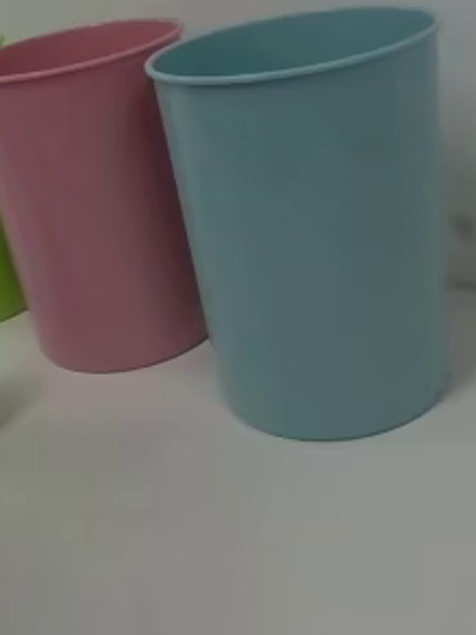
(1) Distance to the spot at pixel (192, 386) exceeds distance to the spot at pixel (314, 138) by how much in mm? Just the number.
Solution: 168
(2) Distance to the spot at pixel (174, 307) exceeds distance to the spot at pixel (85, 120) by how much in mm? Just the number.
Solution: 84
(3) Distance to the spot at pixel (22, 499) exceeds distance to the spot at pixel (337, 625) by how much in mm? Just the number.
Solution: 108
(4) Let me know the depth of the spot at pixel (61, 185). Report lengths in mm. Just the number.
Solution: 551
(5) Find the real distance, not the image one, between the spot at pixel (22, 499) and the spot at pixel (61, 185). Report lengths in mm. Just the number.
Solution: 199
